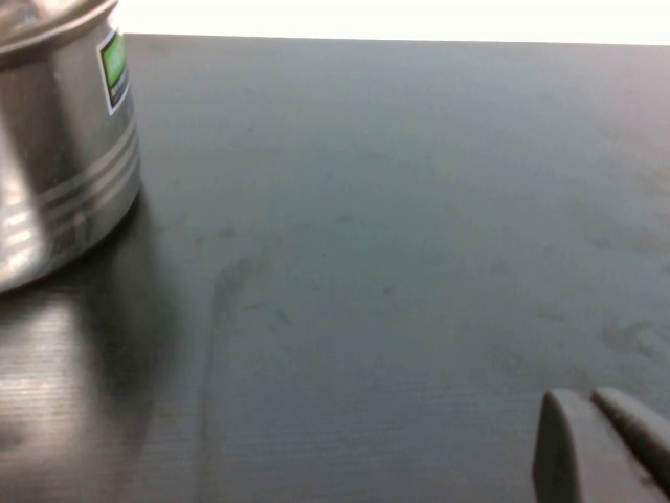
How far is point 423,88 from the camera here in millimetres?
496

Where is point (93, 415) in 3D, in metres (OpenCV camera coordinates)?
(-0.095, 0.059, 0.253)

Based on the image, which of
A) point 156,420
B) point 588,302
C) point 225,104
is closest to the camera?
point 156,420

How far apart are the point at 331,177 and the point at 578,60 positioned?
303mm

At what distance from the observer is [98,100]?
0.902 feet

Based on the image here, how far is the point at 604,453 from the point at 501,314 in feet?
0.776

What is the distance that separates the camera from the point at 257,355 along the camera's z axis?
284mm

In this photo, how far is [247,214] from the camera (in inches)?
13.95

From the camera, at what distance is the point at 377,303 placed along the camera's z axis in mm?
316

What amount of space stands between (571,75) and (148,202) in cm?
37.2

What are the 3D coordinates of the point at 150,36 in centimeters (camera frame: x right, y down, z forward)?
(-15.0, -18.8, 52.6)

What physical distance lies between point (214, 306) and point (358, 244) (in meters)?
0.090

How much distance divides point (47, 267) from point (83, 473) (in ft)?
0.345

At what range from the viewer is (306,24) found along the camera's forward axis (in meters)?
0.559

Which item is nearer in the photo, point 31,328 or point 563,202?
point 31,328

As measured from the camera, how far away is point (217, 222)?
34.7 centimetres

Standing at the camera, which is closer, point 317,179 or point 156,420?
point 156,420

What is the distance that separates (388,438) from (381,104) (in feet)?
0.923

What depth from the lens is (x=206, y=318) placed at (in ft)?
0.970

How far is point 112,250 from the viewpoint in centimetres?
32.3

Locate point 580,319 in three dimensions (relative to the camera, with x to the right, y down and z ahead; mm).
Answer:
(126, 27, 325)

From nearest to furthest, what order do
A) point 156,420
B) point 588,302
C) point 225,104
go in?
point 156,420 < point 588,302 < point 225,104

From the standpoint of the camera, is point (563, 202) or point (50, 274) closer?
point (50, 274)
